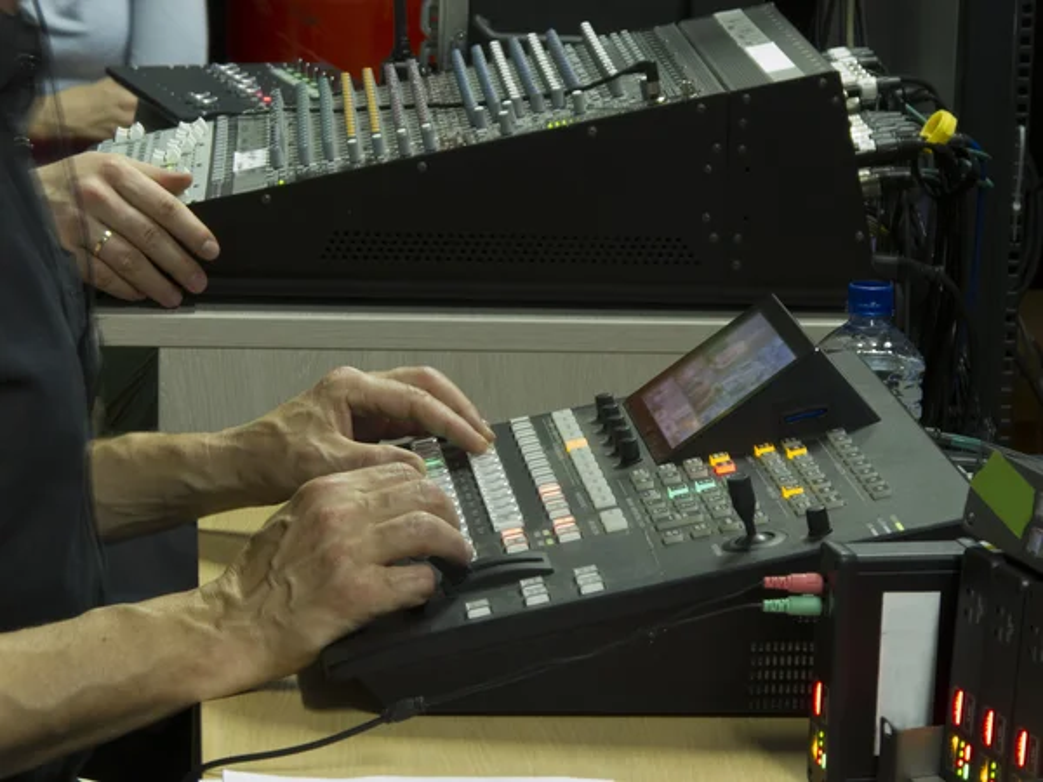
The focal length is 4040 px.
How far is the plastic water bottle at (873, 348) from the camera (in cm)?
251.8
